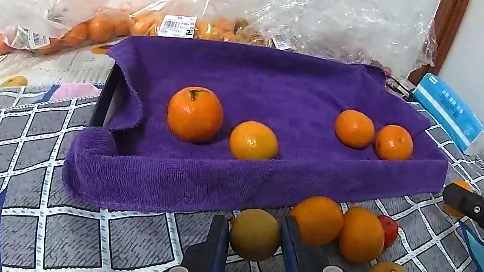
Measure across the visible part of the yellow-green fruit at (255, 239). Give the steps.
Real size ≈ 2.4 cm
Opposite edges: (255, 208), (255, 261)
Size in pixels = 261 - 208 = 53 px
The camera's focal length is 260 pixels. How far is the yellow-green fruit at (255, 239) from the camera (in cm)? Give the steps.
Depth = focal length * real size / size in pixels = 260 * 2.4 / 53 = 11.8 cm
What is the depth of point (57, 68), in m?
0.237
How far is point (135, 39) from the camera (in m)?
0.253
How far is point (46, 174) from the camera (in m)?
0.135
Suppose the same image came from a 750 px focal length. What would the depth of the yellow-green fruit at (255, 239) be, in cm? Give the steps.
Depth = focal length * real size / size in pixels = 750 * 2.4 / 53 = 34.0 cm
